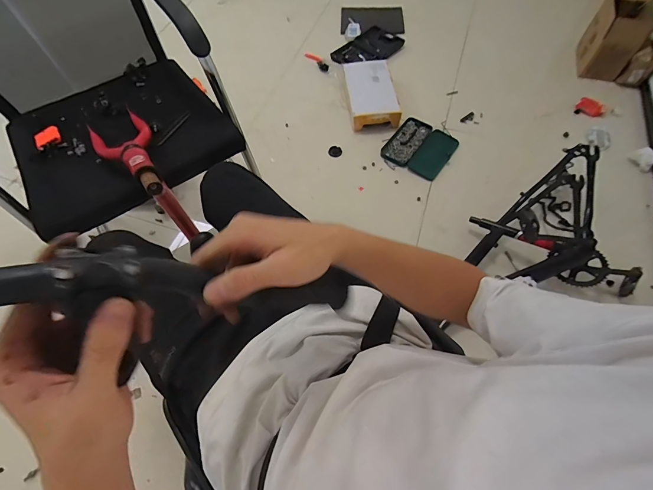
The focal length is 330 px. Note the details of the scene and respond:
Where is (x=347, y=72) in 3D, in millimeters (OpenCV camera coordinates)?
(91, -750, 1444)

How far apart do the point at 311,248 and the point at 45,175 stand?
79.6 cm

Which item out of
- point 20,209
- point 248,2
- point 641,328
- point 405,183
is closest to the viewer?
point 641,328

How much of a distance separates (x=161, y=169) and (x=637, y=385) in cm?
87.1

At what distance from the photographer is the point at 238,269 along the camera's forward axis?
239mm

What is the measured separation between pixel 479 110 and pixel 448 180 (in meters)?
0.36

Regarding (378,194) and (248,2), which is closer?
(378,194)

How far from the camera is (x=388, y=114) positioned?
1.33 metres

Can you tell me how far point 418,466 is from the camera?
0.785 feet

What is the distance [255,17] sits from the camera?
1803mm

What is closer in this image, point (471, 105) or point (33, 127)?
point (33, 127)

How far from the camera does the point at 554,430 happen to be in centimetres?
20.4

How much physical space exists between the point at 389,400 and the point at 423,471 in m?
0.09

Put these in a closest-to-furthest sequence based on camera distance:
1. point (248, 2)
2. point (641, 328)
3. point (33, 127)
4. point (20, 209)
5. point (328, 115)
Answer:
point (641, 328)
point (20, 209)
point (33, 127)
point (328, 115)
point (248, 2)

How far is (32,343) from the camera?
196mm

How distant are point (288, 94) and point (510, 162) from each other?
1.01 meters

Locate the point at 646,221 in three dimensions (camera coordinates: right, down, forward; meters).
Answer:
(1.196, -0.087, 1.245)

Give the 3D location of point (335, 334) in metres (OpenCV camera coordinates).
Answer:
(0.011, 0.110, 0.408)

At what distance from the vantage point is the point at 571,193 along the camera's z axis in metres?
1.18

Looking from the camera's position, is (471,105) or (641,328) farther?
(471,105)

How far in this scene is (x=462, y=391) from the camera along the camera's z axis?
276 mm

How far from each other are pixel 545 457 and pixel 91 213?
83.2cm

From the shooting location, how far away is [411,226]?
1204 mm
